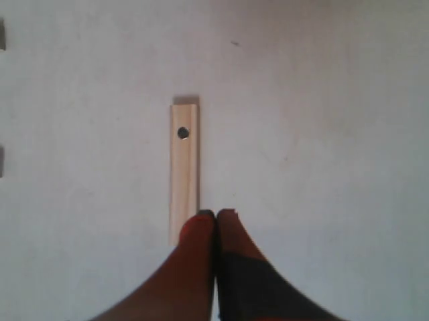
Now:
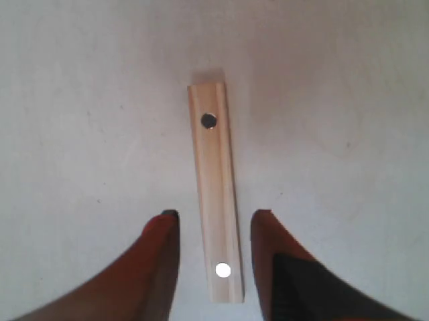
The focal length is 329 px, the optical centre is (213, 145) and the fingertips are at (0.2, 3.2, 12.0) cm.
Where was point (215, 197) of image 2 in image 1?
[182, 193]
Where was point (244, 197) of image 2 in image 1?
[205, 196]
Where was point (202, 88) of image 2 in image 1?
[180, 108]
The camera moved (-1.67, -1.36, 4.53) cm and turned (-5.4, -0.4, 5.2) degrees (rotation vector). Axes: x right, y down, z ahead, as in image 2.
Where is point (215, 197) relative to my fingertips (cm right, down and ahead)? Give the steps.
Same point in image 1: (182, 193)
Lens distortion: small
With the camera's turn undone = (182, 193) rotated by (5.4, 0.4, -5.2) degrees = (188, 164)
Disparity in y = 164 − 197 = -33 px
Pixels from centre = 164 − 145 = 19 px
Depth = (focal length × move down − pixels from centre × move ahead) / disparity = (329 × (-1.36) − 19 × 4.53) / (-33) = (-447.44 − 86.07) / (-33) = -533.51 / (-33) = 16.2 cm
Right of the camera = (x − centre x) × depth / focal length = (215 − 213) × 16.2 / 329 = 0.1 cm
Down from the camera = (y − centre y) × depth / focal length = (197 − 145) × 16.2 / 329 = 2.6 cm
Offset = (right, down, depth) − fingertips = (0.1, 2.6, 16.2) − (0.2, 3.2, 12.0) = (-0.1, -0.6, 4.2) cm
Between the fingers? no
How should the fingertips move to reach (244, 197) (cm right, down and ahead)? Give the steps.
Same point in image 1: (205, 196)
Lens distortion: small
With the camera's turn undone = (205, 196) rotated by (5.4, 0.4, -5.2) degrees = (211, 165)
Disparity in x = 211 − 244 = -33 px
Pixels from centre = 211 − 213 = -2 px
Depth = (focal length × move right − pixels from centre × move ahead) / disparity = (329 × (-1.67) − (-2) × 4.53) / (-33) = (-549.43 − (-9.06)) / (-33) = -540.37 / (-33) = 16.4 cm
Right of the camera = (x − centre x) × depth / focal length = (244 − 213) × 16.4 / 329 = 1.5 cm
Down from the camera = (y − centre y) × depth / focal length = (197 − 145) × 16.4 / 329 = 2.6 cm
Offset = (right, down, depth) − fingertips = (1.5, 2.6, 16.4) − (0.2, 3.2, 12.0) = (1.3, -0.6, 4.4) cm
Between the fingers? no
